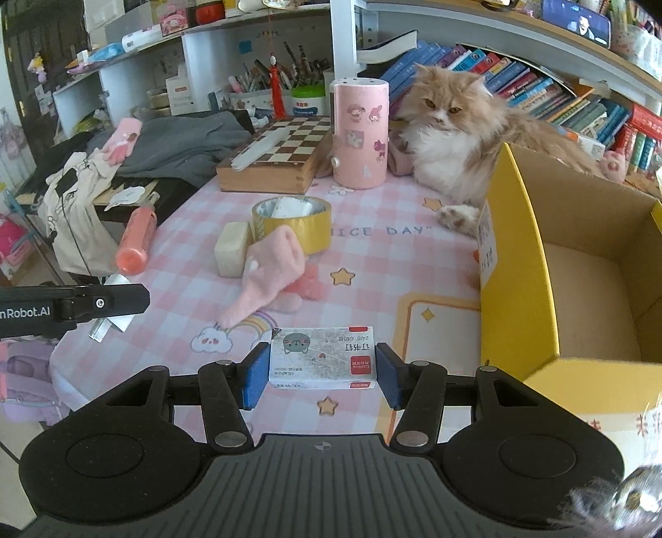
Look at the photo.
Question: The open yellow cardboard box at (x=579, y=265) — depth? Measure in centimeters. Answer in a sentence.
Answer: The open yellow cardboard box at (x=579, y=265) sits 28 centimeters from the camera.

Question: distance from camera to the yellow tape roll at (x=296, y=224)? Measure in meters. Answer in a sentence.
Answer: The depth of the yellow tape roll at (x=296, y=224) is 0.32 meters.

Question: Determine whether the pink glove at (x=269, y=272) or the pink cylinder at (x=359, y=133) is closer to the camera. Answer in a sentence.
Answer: Measured from the camera, the closer of the pink glove at (x=269, y=272) and the pink cylinder at (x=359, y=133) is the pink glove.

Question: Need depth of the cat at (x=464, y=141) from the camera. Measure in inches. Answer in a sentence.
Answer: From the viewpoint of this photo, the cat at (x=464, y=141) is 16 inches away.

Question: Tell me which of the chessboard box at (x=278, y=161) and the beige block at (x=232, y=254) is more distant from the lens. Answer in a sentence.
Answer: From the camera's viewpoint, the farther of the chessboard box at (x=278, y=161) and the beige block at (x=232, y=254) is the chessboard box.

